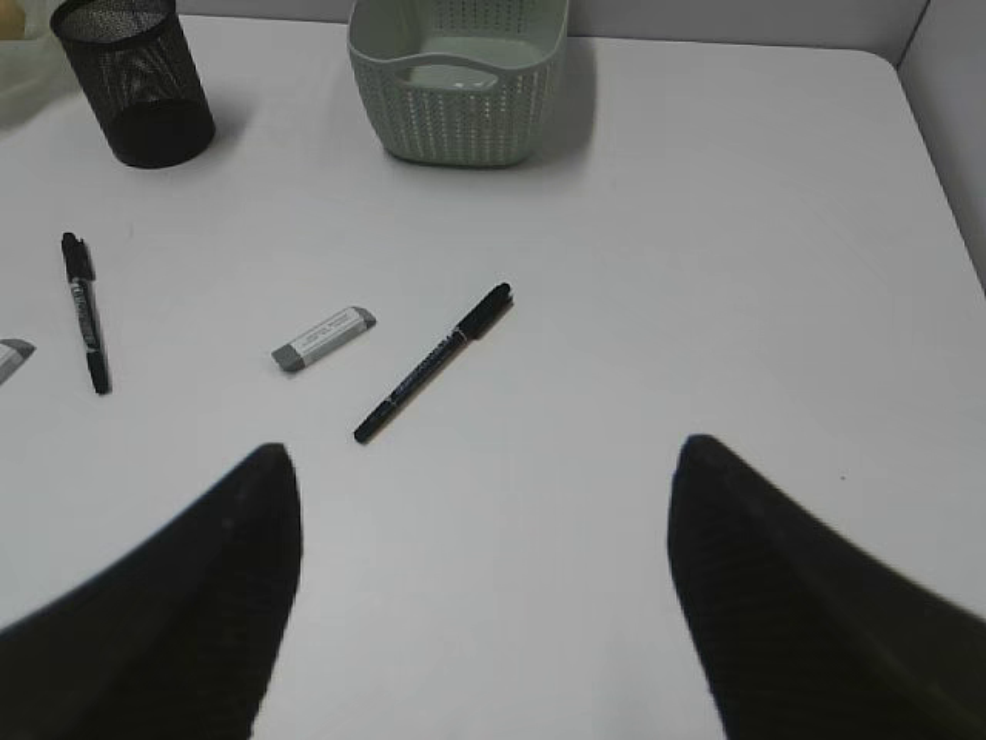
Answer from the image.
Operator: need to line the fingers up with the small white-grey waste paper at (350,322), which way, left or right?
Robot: left
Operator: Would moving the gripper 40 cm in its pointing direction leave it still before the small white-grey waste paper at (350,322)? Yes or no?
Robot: no
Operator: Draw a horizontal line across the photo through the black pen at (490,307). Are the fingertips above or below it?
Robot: below
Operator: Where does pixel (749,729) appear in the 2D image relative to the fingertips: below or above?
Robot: below
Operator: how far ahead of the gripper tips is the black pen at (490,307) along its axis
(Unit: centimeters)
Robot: approx. 33.1 cm
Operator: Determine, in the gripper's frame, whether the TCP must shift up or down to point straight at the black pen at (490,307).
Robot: down
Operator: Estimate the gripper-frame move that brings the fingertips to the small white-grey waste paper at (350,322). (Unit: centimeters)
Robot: left 7.8 cm / down 10.5 cm / forward 32.2 cm
